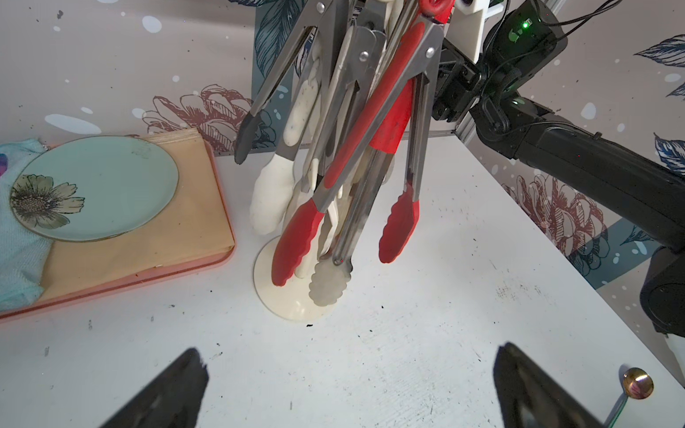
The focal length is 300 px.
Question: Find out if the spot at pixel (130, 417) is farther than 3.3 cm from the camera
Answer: Yes.

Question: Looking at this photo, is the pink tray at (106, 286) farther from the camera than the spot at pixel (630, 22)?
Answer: No.

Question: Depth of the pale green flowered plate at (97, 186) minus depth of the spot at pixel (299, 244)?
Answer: How much farther the pale green flowered plate at (97, 186) is than the spot at pixel (299, 244) from the camera: 19.3 cm.

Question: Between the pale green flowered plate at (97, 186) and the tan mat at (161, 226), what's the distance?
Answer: Measured point to point, the pale green flowered plate at (97, 186) and the tan mat at (161, 226) are 11.7 cm apart.

